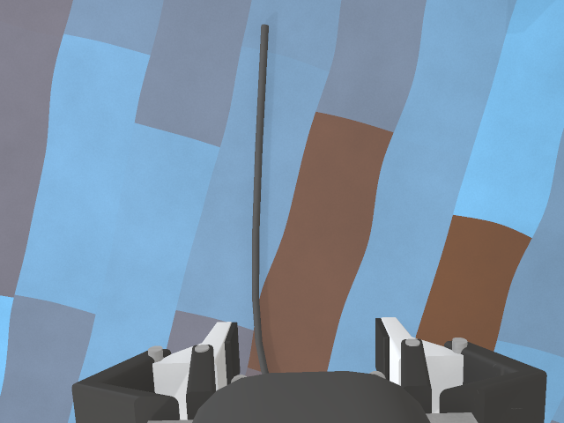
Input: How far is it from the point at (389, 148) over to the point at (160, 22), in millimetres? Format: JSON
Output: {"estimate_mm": 141}
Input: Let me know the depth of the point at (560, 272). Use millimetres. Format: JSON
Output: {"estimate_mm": 244}
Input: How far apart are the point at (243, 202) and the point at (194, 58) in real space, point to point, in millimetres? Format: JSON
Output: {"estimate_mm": 82}
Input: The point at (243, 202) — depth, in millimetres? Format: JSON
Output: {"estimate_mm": 248}
